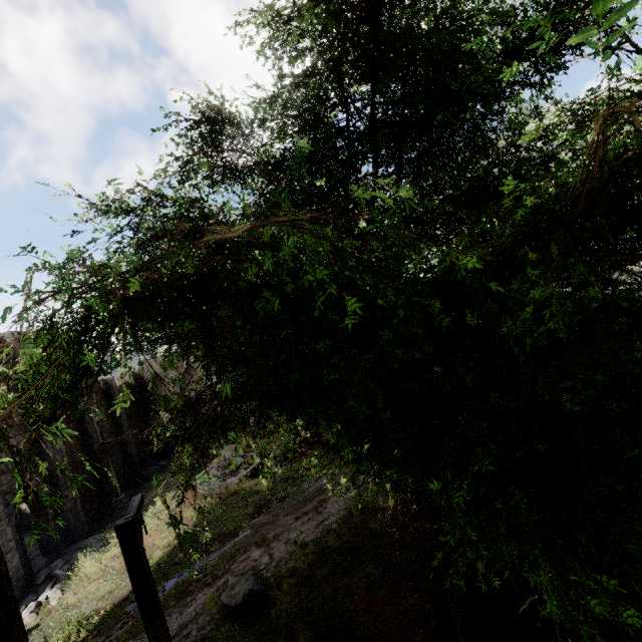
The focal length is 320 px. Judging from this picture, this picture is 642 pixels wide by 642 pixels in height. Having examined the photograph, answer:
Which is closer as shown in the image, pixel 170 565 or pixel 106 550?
pixel 170 565

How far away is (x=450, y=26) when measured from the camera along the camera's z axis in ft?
10.7

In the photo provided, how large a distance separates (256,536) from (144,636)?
4.42 m

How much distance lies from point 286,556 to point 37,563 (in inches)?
555

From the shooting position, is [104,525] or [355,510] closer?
[355,510]

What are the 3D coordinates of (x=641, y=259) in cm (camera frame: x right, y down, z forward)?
(205, -39, 205)

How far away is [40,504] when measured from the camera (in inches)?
657

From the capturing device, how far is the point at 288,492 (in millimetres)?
15984

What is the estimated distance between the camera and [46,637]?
37.6ft

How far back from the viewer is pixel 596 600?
6.60 feet

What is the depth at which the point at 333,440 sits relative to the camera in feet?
10.6

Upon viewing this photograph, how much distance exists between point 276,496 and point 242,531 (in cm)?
230

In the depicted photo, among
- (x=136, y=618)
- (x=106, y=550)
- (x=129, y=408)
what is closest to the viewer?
(x=136, y=618)

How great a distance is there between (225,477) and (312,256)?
20.5m

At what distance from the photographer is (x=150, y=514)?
1695cm

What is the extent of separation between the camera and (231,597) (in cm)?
1039

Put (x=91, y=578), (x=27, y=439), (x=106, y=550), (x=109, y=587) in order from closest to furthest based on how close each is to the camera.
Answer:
(x=109, y=587) → (x=91, y=578) → (x=106, y=550) → (x=27, y=439)

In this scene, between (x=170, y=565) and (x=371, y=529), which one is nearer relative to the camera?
(x=371, y=529)

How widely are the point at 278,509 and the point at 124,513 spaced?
1147cm

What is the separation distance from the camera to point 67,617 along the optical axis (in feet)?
39.5

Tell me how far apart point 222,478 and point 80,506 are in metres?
8.34

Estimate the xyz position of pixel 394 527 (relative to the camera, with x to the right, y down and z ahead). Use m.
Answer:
(2.64, 7.39, 11.51)

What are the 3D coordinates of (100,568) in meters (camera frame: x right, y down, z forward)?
(-10.00, 11.23, 14.58)
